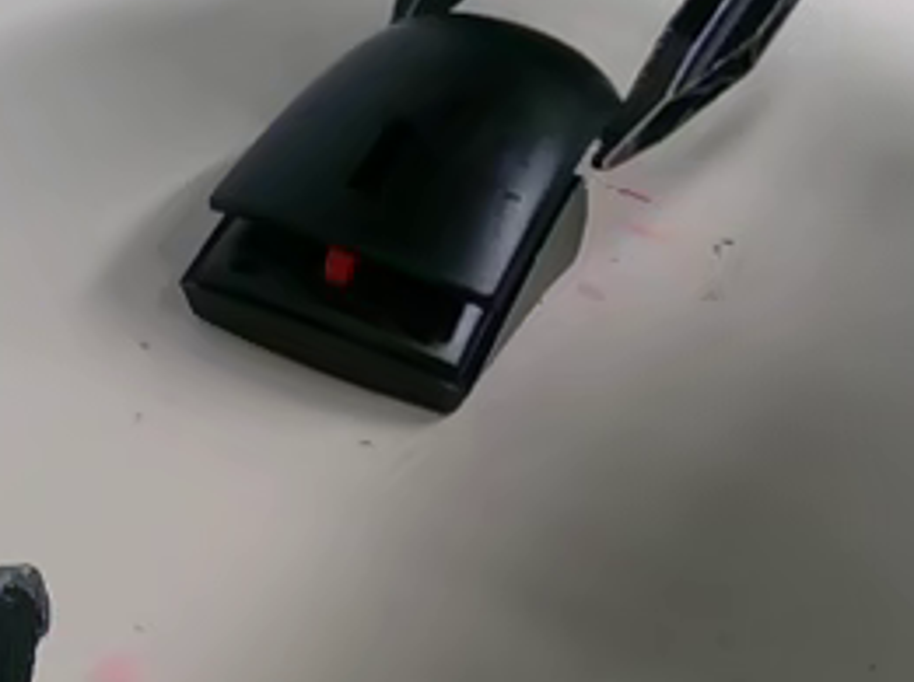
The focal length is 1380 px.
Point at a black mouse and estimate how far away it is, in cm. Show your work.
Location: (393, 208)
Edge pixels: (265, 136), (549, 247)
Apparent size = √((549 - 265)² + (247 - 136)²) = 305 px
Actual size ≈ 6.0 cm
Distance from the camera = focal length × actual size / apparent size = 1380 × 6.0 / 305 = 27.1 cm
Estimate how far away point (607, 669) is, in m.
0.207
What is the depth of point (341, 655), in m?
0.199
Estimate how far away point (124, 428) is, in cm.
23.1
